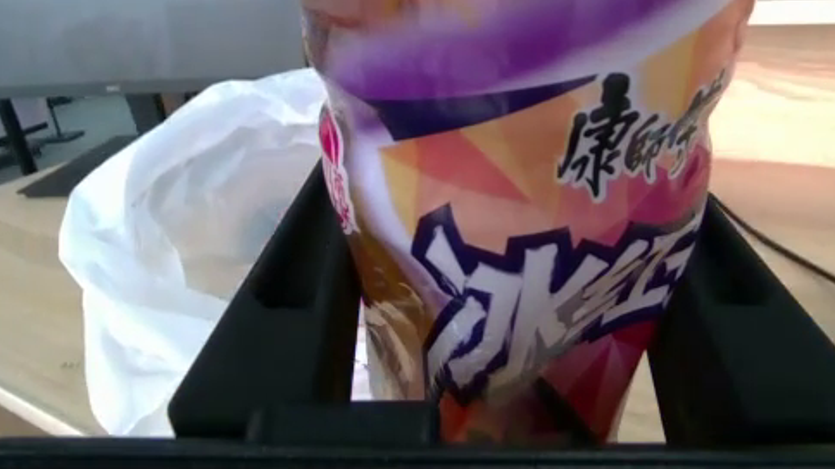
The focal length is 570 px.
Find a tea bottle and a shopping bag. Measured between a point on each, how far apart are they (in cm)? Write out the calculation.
Tea bottle: pixel (532, 142), depth ~ 6.4 cm
Shopping bag: pixel (204, 262), depth ~ 43.3 cm
Offset across the image ~ 21.5 cm
Depth offset = 43.3 - 6.4 = 36.9 cm
Straight-line distance = sqrt(offset across the image**2 + depth offset**2) = sqrt(21.5**2 + 36.9**2) = 42.7 cm
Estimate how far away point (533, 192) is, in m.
0.068
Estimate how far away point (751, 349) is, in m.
0.073
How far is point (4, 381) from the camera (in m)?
0.376
